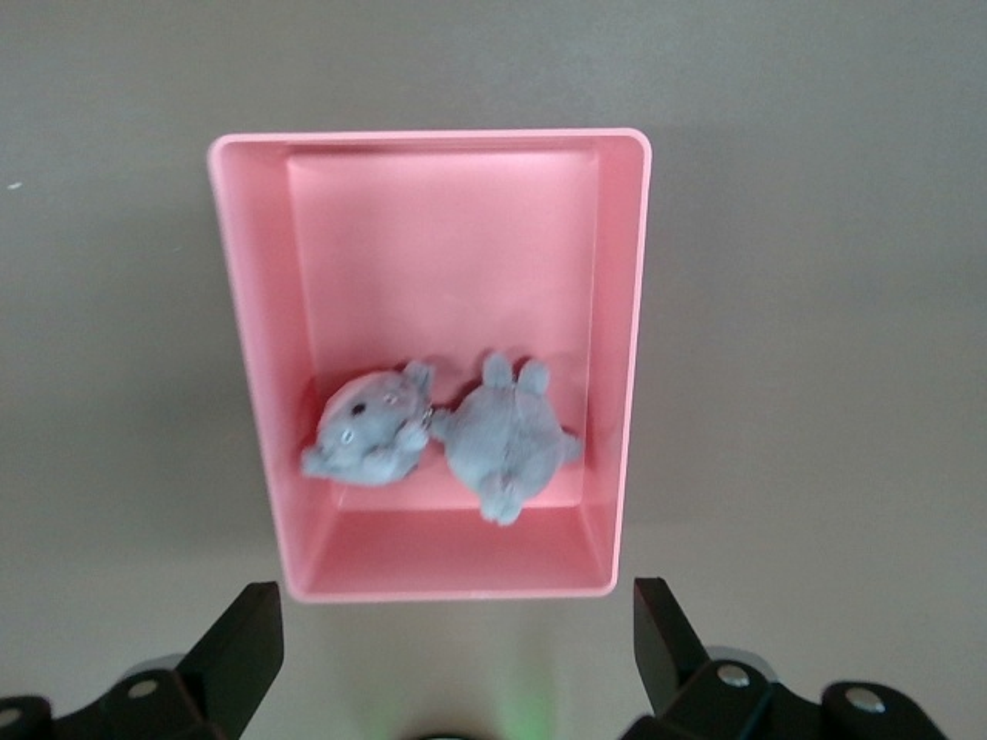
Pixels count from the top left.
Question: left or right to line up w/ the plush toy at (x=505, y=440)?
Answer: right

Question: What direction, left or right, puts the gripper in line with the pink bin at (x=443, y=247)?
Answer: left

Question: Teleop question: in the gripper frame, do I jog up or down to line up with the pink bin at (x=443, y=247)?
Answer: up

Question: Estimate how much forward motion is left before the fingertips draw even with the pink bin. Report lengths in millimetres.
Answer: 293

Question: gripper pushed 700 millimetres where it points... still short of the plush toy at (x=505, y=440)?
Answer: no

